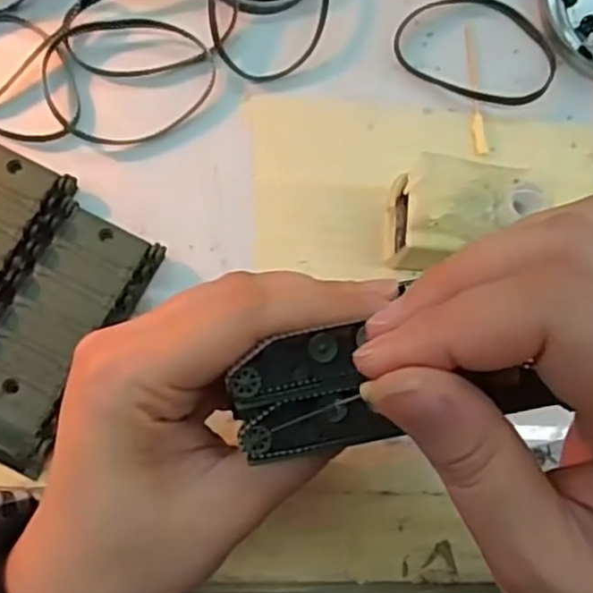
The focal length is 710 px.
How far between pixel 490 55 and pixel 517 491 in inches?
8.87

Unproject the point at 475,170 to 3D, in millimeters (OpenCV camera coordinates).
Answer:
(67, -47, 269)

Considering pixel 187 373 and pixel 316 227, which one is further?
pixel 316 227

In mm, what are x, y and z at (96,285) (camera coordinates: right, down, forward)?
(-75, -4, 268)

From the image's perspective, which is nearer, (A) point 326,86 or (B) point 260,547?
(B) point 260,547

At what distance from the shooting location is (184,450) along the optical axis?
195 mm

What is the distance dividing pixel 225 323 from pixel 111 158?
0.449 ft

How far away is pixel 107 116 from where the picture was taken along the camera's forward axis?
0.970 feet

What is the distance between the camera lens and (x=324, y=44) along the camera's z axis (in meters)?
0.310

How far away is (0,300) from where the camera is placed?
0.852 ft

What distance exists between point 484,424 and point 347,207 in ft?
0.529

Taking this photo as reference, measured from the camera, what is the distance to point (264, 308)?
0.614 feet

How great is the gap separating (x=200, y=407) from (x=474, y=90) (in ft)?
0.633

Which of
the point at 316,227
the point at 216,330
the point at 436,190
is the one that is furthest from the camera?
the point at 316,227

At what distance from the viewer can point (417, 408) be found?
14.4 centimetres

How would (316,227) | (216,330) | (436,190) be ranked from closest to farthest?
(216,330) → (436,190) → (316,227)

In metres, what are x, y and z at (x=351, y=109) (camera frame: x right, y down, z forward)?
(0.023, -0.079, 0.307)

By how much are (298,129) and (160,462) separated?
16.5 centimetres

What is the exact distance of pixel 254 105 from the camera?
30.3 centimetres

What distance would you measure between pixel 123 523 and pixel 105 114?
17.6cm

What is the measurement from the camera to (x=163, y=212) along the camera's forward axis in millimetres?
291

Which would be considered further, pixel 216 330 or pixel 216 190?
pixel 216 190

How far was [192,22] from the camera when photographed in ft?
0.980
